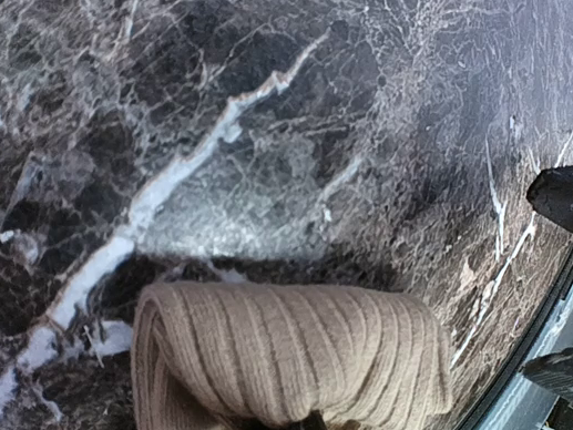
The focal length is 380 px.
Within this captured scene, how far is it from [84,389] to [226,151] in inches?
2.52

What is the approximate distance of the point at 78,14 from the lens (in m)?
0.057

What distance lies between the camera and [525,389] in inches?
12.05

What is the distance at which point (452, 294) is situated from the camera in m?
0.156

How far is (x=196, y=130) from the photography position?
7.7 cm

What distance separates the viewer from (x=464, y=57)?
5.06 inches

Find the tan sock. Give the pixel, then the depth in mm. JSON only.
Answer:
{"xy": [288, 358], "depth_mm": 71}

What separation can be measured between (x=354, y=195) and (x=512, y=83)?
0.122 m

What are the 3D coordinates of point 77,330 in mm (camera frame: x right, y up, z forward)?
(-44, -25, 70)

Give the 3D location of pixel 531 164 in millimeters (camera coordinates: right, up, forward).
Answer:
(142, 29, 188)

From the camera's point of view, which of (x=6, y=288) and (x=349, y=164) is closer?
(x=6, y=288)

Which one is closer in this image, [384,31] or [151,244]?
[151,244]

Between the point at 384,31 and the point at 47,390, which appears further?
the point at 384,31

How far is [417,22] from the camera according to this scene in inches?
4.30

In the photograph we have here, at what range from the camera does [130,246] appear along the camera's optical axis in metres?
0.074

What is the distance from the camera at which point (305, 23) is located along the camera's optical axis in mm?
86

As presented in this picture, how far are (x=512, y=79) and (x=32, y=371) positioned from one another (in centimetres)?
21.5

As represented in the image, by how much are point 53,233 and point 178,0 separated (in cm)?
5.3
